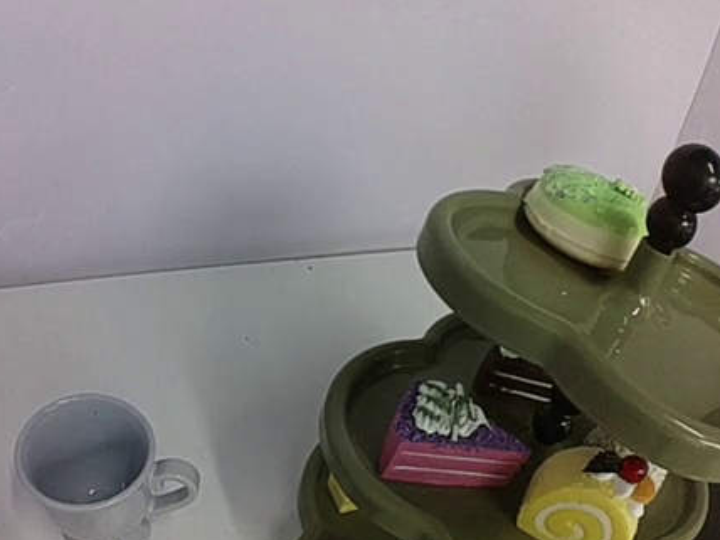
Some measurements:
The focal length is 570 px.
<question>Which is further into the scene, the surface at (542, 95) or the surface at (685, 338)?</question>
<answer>the surface at (542, 95)</answer>
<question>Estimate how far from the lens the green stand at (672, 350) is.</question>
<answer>approximately 22.0 centimeters</answer>
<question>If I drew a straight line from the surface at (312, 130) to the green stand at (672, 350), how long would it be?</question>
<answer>approximately 46.1 centimeters</answer>
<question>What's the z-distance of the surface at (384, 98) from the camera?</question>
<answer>approximately 61.0 centimeters</answer>
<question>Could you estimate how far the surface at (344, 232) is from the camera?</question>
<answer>approximately 69.9 centimeters</answer>
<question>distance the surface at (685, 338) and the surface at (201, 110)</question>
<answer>approximately 47.0 centimeters</answer>
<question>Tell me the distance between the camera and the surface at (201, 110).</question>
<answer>approximately 53.7 centimeters</answer>
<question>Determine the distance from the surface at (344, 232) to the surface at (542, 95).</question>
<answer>approximately 31.3 centimeters</answer>
